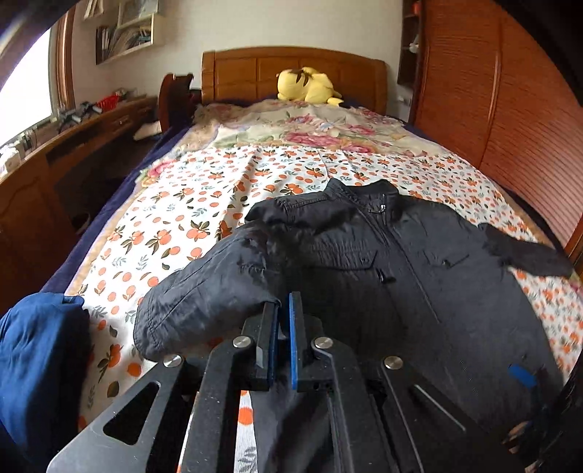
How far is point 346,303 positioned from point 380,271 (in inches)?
3.44

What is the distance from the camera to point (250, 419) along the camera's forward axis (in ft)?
0.55

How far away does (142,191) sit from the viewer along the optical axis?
1.646 ft

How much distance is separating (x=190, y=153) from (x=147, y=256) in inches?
19.72

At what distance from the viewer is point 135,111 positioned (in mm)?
1067

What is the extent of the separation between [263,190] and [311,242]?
18.9 cm

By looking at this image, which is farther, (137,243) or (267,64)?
(267,64)

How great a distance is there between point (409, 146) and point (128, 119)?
63.32 inches

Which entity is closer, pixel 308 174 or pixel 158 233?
pixel 158 233

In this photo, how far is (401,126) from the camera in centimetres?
114.5

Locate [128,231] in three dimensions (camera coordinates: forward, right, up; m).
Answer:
(0.371, -0.313, 0.027)

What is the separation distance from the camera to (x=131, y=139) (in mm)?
1068

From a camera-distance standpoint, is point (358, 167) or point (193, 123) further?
point (193, 123)

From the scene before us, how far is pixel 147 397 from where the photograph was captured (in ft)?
0.16

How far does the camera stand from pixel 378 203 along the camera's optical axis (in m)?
0.44

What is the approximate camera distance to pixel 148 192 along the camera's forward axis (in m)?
0.48

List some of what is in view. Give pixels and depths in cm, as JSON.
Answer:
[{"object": "bed", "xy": [255, 175], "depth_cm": 54.9}, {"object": "wooden headboard", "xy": [267, 68], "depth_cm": 123.5}, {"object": "yellow plush toy", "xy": [308, 86], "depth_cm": 118.0}]

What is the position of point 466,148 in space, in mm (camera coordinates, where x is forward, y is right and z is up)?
(843, 989, 531)
